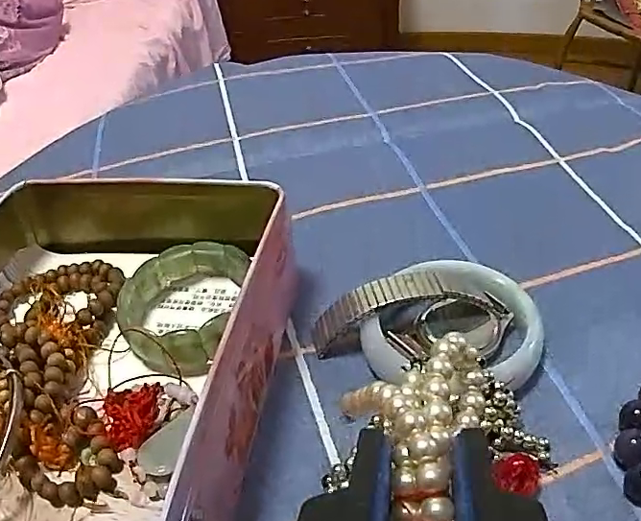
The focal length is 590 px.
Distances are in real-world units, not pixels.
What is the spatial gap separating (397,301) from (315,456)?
0.069 m

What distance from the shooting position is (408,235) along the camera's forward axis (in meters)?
0.294

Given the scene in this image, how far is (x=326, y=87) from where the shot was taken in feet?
1.383

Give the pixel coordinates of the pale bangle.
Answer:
(529, 339)

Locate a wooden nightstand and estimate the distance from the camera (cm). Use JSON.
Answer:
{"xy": [308, 3], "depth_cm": 161.8}

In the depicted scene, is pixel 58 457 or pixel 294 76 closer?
pixel 58 457

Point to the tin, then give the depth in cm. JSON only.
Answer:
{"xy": [227, 401], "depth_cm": 17.8}

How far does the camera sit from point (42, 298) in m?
0.263

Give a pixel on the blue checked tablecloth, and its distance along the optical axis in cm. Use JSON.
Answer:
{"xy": [506, 170], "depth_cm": 33.2}

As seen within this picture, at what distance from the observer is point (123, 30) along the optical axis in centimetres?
116.2

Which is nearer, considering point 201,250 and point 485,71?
point 201,250

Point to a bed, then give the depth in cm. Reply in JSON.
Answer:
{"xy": [106, 31], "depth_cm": 116.9}

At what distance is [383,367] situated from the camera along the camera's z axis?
216mm

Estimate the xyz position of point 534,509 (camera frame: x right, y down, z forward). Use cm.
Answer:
(3.5, 4.1, 8.7)

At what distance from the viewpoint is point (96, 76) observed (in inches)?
37.98

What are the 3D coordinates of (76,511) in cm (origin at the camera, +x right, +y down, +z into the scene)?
(-8.8, 8.5, 18.1)

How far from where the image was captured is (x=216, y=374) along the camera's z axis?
171 mm

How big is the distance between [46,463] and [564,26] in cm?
236.7

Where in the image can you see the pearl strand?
(425, 497)

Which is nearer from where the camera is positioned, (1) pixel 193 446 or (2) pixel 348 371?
(1) pixel 193 446

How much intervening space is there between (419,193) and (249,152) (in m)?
0.110

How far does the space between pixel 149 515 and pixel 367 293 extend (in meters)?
0.120

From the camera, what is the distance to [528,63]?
0.444 m
